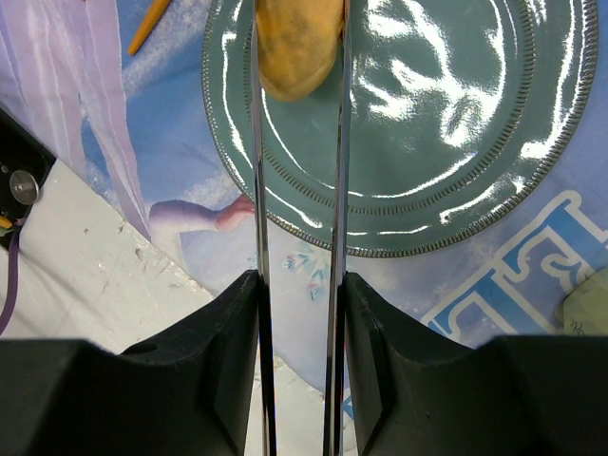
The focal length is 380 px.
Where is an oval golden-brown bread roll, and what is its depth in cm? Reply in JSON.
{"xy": [298, 30], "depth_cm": 18.2}
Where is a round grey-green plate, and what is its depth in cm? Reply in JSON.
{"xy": [469, 94], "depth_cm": 21.3}
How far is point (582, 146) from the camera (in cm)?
21.0
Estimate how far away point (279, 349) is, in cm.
29.1
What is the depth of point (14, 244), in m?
0.34
